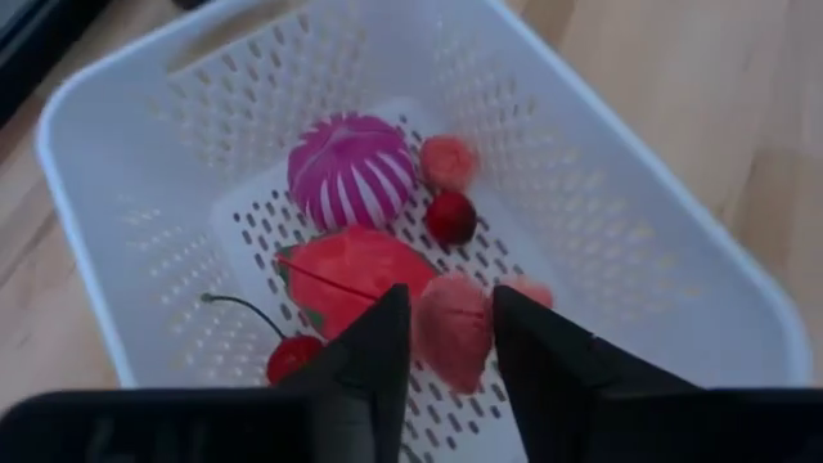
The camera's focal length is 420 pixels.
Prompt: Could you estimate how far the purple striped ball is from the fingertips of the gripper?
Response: 7.7 centimeters

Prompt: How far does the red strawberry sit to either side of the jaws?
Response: Left 3.1 centimeters

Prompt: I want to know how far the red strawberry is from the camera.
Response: 14.4 centimeters

